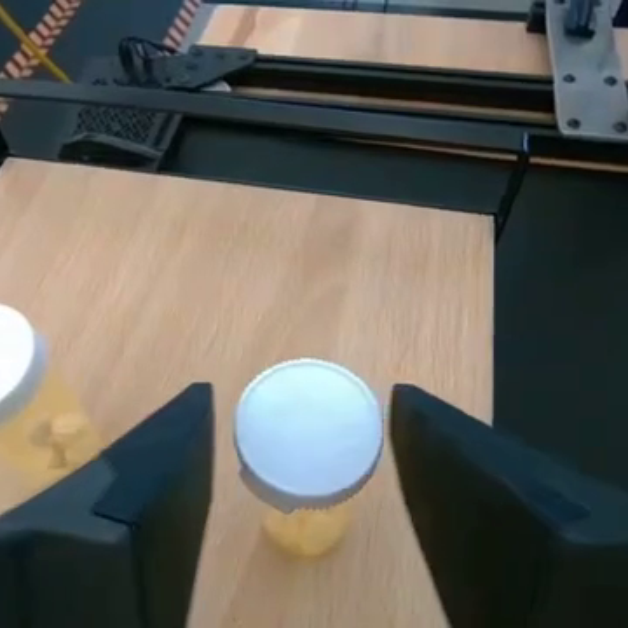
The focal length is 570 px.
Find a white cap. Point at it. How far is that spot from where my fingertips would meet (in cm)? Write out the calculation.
Where the fingertips would meet: at (301, 418), depth ≈ 11.0 cm
White cap: at (307, 409), depth ≈ 10.3 cm
Ahead = object depth - fingertip depth = 10.3 - 11.0 = -0.7 cm
Right of the fingertips ≈ 0.1 cm
Down from the fingertips ≈ -0.3 cm
Straight-line distance = √(ahead² + right² + down²) = √((-0.7)² + 0.1² + (-0.3)²) = 0.8 cm
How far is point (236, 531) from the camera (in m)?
0.149
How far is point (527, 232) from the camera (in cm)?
37.8
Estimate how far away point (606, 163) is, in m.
0.405
